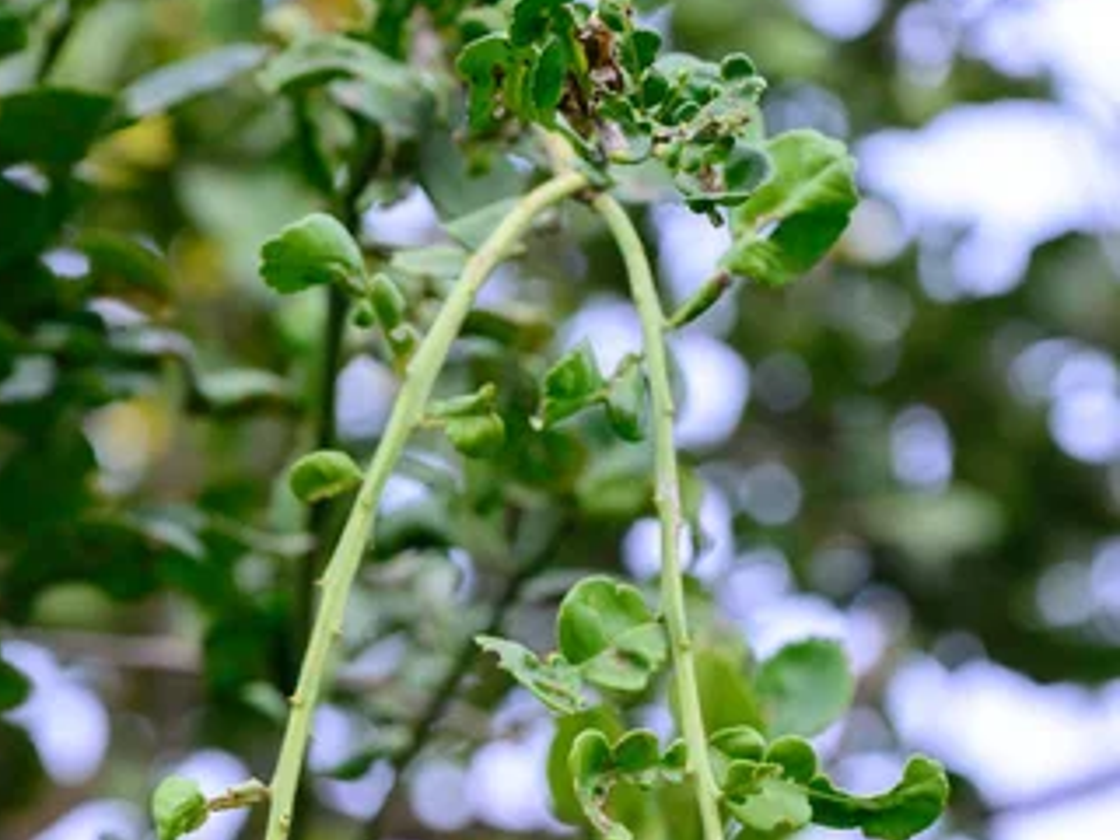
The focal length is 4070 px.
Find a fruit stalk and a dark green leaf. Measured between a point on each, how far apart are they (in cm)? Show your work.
Fruit stalk: pixel (344, 586), depth ≈ 109.8 cm
Dark green leaf: pixel (796, 208), depth ≈ 119.6 cm
Gap across the image ≈ 17.4 cm
Depth gap = 119.6 - 109.8 = 9.8 cm
Total distance = √(gap across the image² + depth gap²) = √(17.4² + 9.8²) = 20.0 cm
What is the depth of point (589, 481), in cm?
155.2
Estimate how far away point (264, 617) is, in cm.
156.9
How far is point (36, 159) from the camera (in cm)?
147.9
